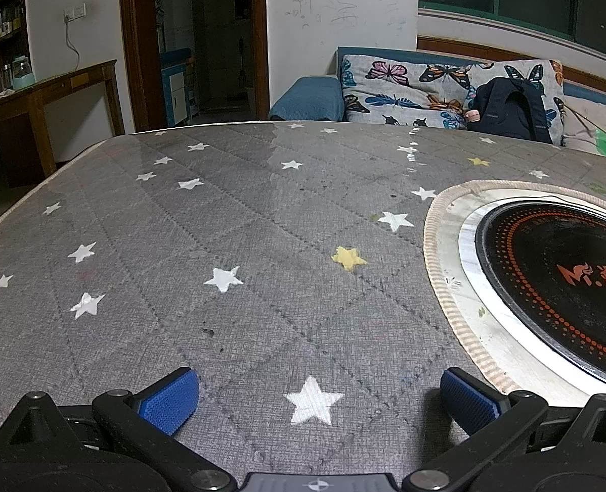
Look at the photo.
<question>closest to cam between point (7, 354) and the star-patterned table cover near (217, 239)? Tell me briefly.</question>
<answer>Looks like point (7, 354).</answer>
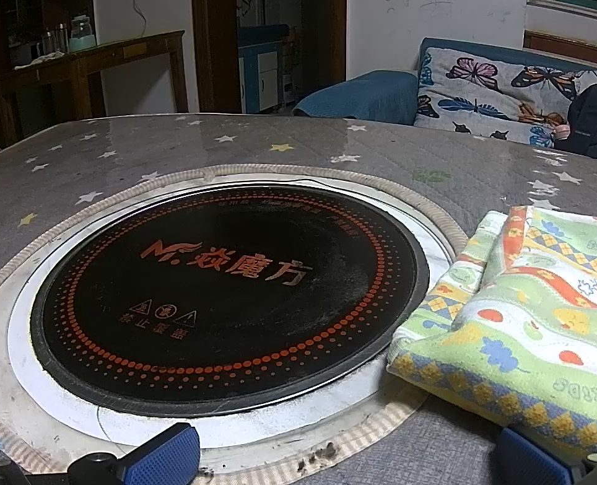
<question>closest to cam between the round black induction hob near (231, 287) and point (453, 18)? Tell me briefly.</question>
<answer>Looks like the round black induction hob near (231, 287).</answer>
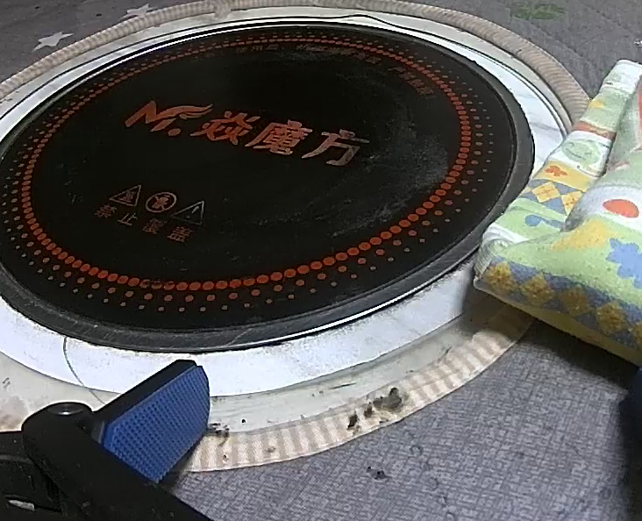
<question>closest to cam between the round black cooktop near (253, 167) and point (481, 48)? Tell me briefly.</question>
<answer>Looks like the round black cooktop near (253, 167).</answer>
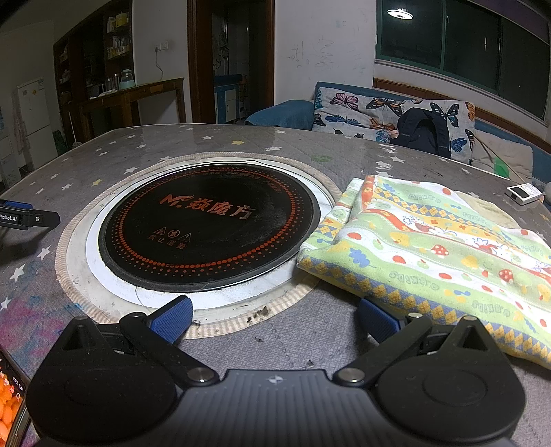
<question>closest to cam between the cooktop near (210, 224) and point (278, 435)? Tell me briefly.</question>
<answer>Looks like point (278, 435).</answer>
